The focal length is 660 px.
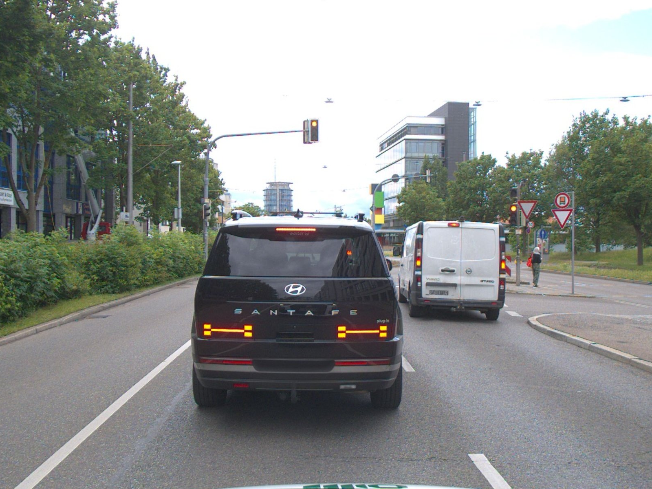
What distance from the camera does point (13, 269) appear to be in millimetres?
12089

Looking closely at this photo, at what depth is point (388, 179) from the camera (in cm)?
4828

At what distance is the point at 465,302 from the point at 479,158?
57230mm

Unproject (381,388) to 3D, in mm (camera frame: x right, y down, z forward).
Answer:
(433, 1074, 5178)

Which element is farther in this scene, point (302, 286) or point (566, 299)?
point (566, 299)

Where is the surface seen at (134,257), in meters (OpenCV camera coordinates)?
(-5.39, 0.35, 18.44)

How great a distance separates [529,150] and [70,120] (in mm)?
45380

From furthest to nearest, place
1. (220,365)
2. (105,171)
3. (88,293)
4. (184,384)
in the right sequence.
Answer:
(105,171) → (88,293) → (184,384) → (220,365)

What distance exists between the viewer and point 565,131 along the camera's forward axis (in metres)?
64.5

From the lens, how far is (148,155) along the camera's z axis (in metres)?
42.4

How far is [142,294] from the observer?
62.0ft

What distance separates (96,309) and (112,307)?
3.74 feet

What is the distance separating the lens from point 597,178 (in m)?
45.3

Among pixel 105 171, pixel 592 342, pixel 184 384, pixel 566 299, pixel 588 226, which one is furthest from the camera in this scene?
pixel 588 226

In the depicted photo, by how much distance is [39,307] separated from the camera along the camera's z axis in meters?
14.3

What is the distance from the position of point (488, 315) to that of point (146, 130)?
108ft

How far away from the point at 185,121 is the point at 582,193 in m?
29.9

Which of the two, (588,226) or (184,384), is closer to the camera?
(184,384)

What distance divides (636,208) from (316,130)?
28.2 metres

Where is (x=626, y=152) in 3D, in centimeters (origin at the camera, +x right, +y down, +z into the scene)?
(2139, -625, 4698)

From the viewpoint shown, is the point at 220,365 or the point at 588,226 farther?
the point at 588,226

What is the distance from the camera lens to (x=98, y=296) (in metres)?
16.8

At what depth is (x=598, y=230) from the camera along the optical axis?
6048 cm
